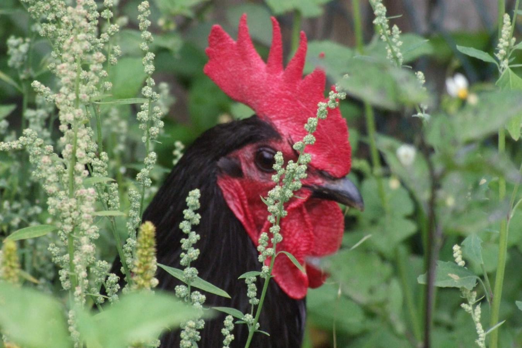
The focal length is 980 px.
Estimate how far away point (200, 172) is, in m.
0.666
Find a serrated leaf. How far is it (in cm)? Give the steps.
Position in the image: (195, 282)
Edge pixels: (157, 264), (230, 297)
Size in pixels = sqrt((230 - 157)^2 + (297 - 264)^2) = 80 px
True size: about 4.0 cm
Distance = focal length * true size / size in pixels = 980 * 4.0 / 80 = 49.0 cm
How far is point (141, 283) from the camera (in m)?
0.412
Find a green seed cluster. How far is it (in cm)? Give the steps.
Position in the image: (145, 258)
Edge pixels: (143, 289), (147, 221)
Size in pixels = sqrt((147 - 143)^2 + (289 - 221)^2) = 68 px
True size: about 2.8 cm
Distance = focal length * true size / size in pixels = 980 * 2.8 / 68 = 40.4 cm
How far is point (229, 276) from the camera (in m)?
0.655
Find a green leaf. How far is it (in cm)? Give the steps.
Position in the image: (378, 83)
Edge pixels: (318, 64), (427, 96)
Size in pixels = sqrt((427 - 318)^2 + (96 - 64)^2) = 114 px
True size: about 4.7 cm
Distance = focal length * true size / size in pixels = 980 * 4.7 / 114 = 40.4 cm
